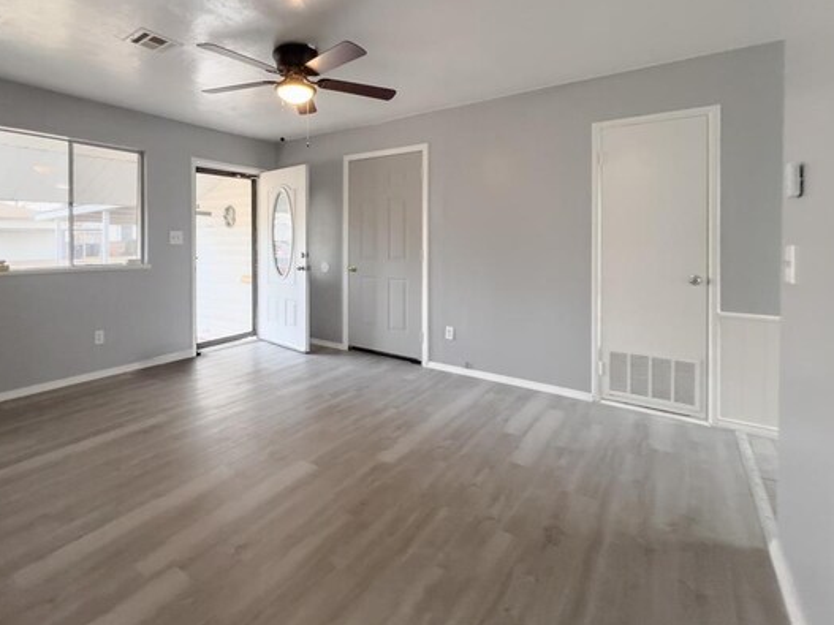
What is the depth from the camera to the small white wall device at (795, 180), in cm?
150.8
